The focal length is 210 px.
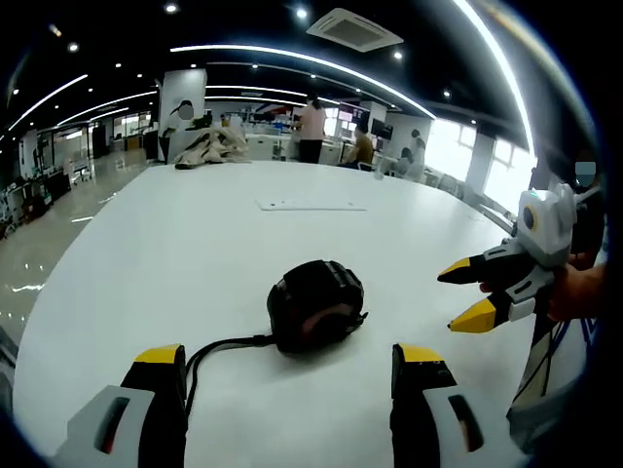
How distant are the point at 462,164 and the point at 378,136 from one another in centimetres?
247.3

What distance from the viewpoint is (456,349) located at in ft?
0.639

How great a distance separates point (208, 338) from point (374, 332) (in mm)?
184

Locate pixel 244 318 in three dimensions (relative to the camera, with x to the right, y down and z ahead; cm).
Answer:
(-6.1, 7.9, 21.3)

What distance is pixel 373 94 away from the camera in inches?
179.30

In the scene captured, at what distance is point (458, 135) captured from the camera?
3.689 meters

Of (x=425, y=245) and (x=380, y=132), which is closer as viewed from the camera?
(x=425, y=245)

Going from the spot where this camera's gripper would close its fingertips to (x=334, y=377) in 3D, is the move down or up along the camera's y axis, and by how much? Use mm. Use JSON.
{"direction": "down", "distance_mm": 66}

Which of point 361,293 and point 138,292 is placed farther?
point 138,292

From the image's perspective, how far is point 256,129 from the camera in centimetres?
474.7

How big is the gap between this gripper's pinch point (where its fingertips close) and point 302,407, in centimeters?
8.3

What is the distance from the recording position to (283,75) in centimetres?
422.0

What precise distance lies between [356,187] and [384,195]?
122 millimetres

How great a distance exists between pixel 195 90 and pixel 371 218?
5.836 m

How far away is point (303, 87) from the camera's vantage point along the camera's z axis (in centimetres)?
497.0

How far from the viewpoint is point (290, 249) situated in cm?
34.0

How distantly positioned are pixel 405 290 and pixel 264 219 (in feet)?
0.964

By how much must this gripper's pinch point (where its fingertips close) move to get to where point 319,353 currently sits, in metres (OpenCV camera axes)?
(0.017, 0.049, 0.074)

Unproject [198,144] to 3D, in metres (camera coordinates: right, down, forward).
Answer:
(-0.538, -0.537, 0.905)

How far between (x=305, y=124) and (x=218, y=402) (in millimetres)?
3120

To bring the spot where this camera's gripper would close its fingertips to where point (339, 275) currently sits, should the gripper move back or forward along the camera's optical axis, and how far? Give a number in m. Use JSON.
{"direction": "forward", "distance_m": 0.052}

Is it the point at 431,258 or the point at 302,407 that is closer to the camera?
the point at 302,407

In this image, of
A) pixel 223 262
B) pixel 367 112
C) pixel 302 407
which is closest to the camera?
pixel 302 407

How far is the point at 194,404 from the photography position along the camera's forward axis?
0.121 metres

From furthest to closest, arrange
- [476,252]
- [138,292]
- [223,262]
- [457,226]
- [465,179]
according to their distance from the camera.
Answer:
[465,179] > [457,226] > [476,252] > [223,262] > [138,292]

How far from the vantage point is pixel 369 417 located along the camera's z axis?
0.131 m

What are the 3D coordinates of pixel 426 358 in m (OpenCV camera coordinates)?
(0.062, 0.055, 0.077)
